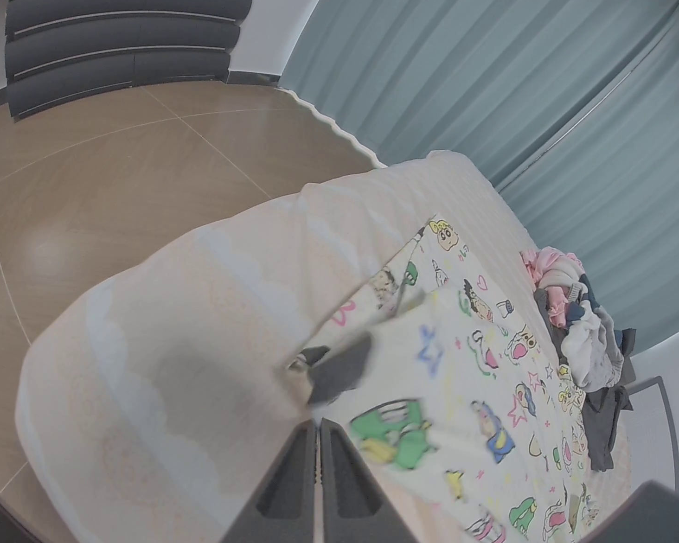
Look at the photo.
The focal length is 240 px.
Question: What depth would a depth sensor at the camera report for the spot at (509, 143)?
Answer: Approximately 112.8cm.

Question: What depth does the camera see the spot at (437, 120) at?
Answer: 128.1cm, roughly.

Question: What's the 3D distance the spot at (259, 315) to the spot at (493, 178)?
Answer: Just about 160.3cm.

Question: Quick one: the spot at (259, 315) or the spot at (246, 160), which is farther out from the camera?
Answer: The spot at (246, 160) is deeper.

Question: Estimate the camera's range to the spot at (493, 178).
Answer: It's 126.7cm away.

Question: How distant is the spot at (437, 120) from the spot at (482, 249)?
Answer: Around 129.3cm, point to point.

Question: I want to know how far the spot at (482, 249) is from the camera.
Answer: I'd say 38.2cm.

Question: what depth is the spot at (233, 111) at
Answer: Estimated at 106.8cm.

